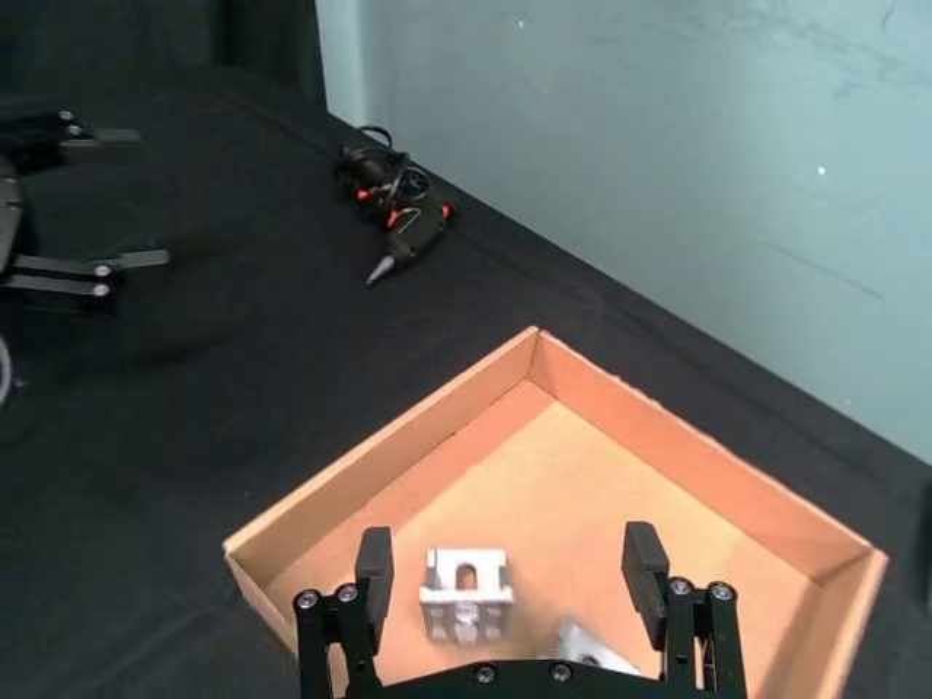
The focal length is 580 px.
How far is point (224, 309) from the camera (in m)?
0.37
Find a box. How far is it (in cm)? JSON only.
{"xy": [532, 457], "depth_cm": 31.4}
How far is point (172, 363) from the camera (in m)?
0.34
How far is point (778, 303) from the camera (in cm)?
63.9
